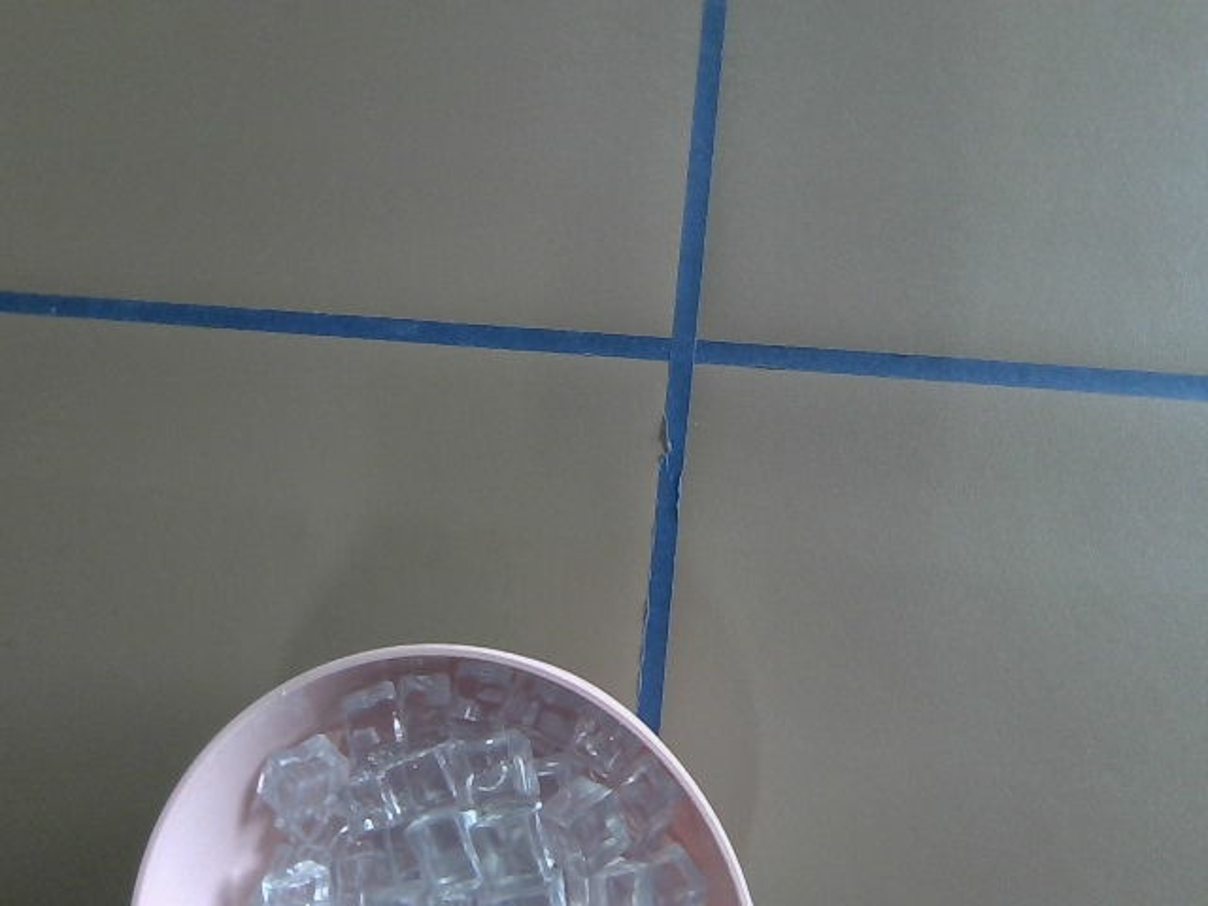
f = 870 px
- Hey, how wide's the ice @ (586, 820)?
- Roughly 26 millimetres.
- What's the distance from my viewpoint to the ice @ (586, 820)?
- It's 305 millimetres away.
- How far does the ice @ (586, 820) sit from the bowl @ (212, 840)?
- Close to 134 millimetres.
